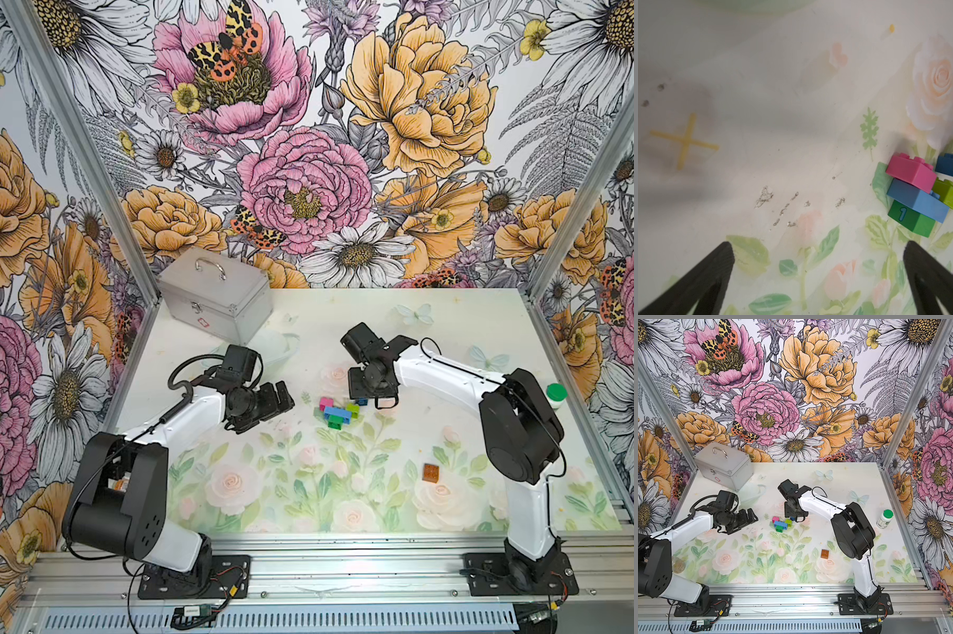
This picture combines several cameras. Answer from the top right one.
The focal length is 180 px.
Seen from the camera, the pink brick at 910,172 lies at a depth of 6.4 in.
To bring the tool in line with the pink brick at 910,172, nudge it right.
